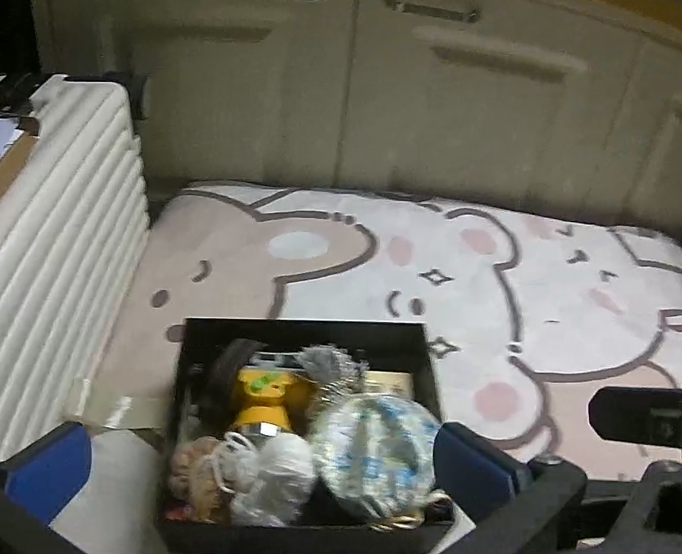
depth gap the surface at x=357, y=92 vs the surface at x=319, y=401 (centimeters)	22.0
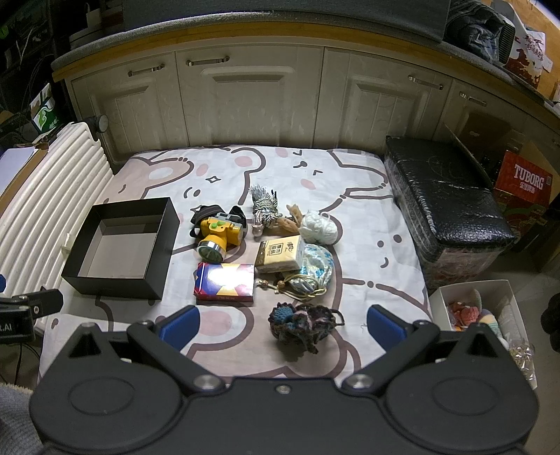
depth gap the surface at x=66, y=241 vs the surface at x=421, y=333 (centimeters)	36.7
